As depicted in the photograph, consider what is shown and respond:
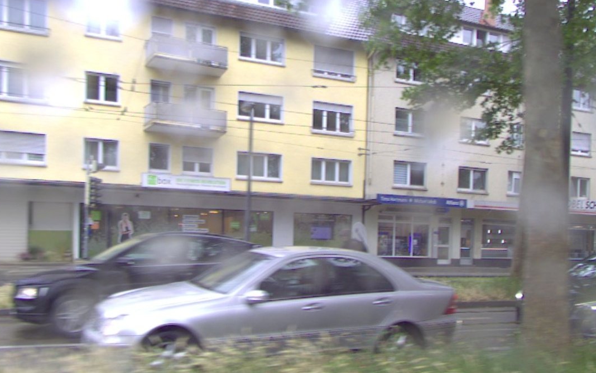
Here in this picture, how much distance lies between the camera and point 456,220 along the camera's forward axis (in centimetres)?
3234

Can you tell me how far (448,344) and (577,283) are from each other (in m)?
1.21

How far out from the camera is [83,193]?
67.0 ft

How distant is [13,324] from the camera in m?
8.02

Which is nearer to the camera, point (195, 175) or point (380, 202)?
point (195, 175)

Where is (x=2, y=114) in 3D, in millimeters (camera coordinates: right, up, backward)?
(-12156, 2821, -22505)

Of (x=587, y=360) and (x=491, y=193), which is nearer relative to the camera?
(x=587, y=360)

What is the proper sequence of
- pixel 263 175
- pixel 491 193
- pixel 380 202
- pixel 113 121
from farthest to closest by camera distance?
pixel 491 193
pixel 380 202
pixel 263 175
pixel 113 121

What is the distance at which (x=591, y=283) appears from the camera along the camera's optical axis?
4831 mm

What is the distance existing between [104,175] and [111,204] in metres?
3.88

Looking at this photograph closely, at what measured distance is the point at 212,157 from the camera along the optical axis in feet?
86.1

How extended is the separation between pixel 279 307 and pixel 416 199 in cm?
2505

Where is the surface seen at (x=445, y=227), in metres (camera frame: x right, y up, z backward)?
(8.51, -2.31, -32.13)

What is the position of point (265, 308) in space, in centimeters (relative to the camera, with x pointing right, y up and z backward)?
(-34, -122, -565)

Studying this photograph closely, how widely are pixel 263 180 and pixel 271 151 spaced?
1.53 meters

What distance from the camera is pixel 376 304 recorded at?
621cm

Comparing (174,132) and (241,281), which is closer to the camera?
(241,281)

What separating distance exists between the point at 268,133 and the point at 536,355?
76.7ft

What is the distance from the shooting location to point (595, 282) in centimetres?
492

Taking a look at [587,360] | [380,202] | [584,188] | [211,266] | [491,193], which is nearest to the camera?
[587,360]

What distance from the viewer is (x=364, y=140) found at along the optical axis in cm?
2986

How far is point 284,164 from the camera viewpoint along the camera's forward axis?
27.8m

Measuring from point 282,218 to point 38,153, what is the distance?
37.9ft
